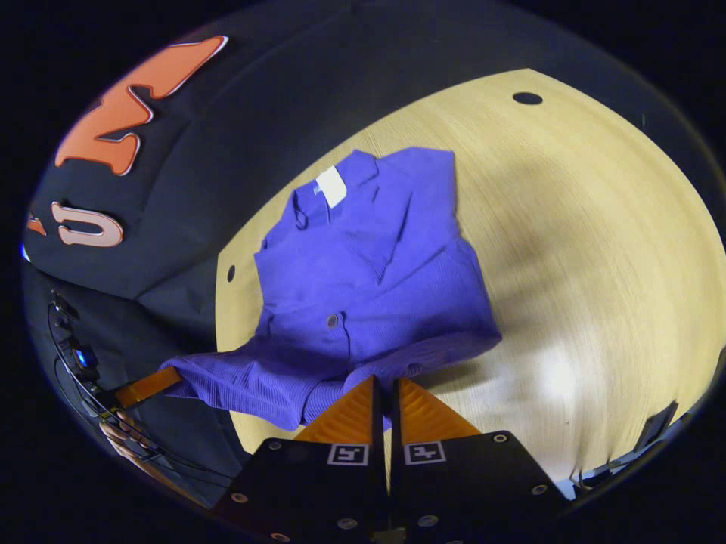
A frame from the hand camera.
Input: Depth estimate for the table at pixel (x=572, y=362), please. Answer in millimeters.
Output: 157 mm
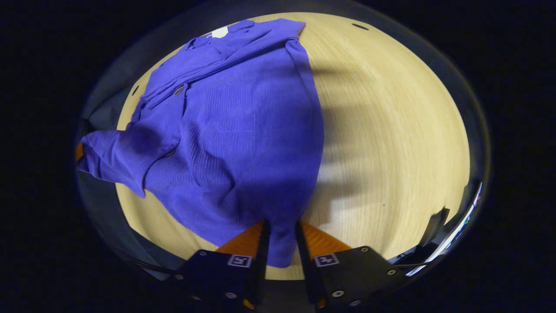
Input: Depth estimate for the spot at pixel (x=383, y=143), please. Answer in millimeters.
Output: 123 mm
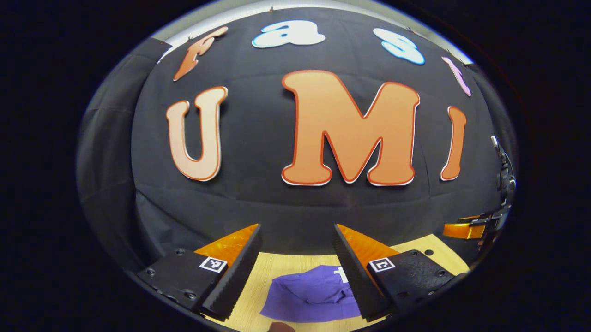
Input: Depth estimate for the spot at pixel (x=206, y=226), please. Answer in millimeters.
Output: 567 mm
